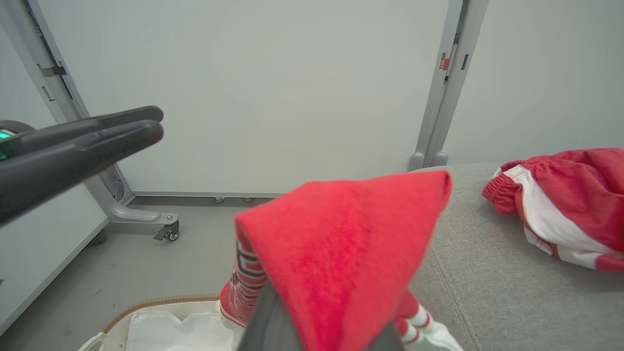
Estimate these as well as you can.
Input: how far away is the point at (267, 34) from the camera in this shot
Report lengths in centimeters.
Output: 54.7 cm.
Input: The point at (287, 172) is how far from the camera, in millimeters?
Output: 758 mm.
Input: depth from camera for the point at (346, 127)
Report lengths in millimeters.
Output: 668 mm.
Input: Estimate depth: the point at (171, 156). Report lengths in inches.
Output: 29.1 in.
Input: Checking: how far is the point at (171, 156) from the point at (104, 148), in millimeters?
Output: 724 mm.
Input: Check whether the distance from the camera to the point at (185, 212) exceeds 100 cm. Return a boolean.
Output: False
